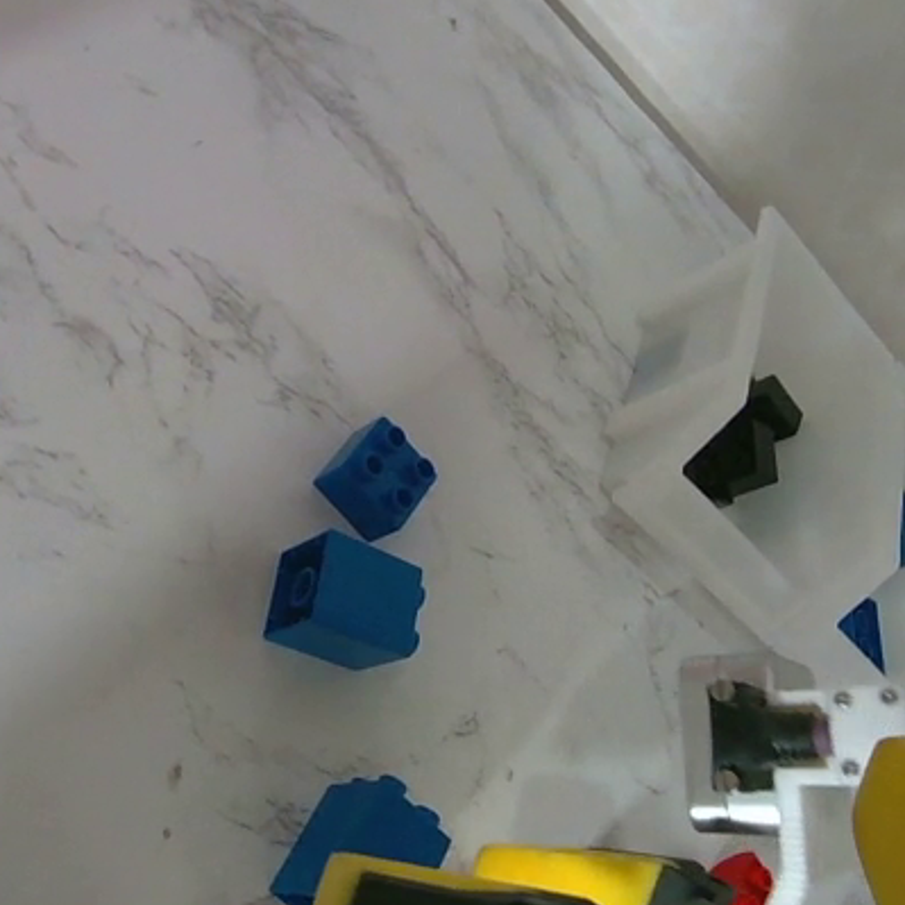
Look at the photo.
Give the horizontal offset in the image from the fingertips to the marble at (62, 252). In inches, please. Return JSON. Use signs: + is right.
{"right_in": -5}

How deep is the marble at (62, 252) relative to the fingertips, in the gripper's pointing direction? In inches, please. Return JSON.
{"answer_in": 9}

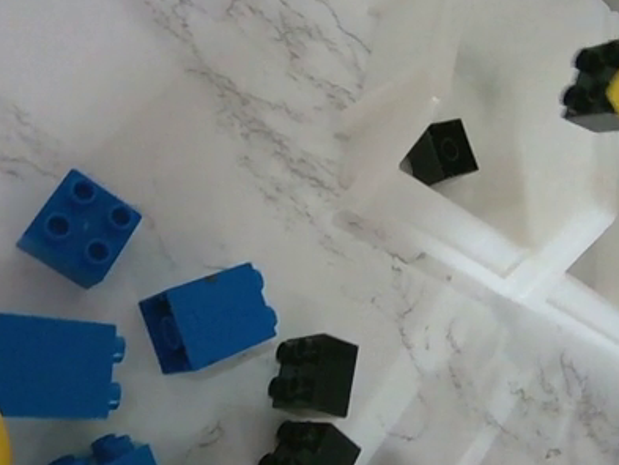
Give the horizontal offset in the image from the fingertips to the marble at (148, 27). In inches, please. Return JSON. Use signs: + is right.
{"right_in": -3}

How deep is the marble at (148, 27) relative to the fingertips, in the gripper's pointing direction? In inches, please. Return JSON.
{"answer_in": 9}

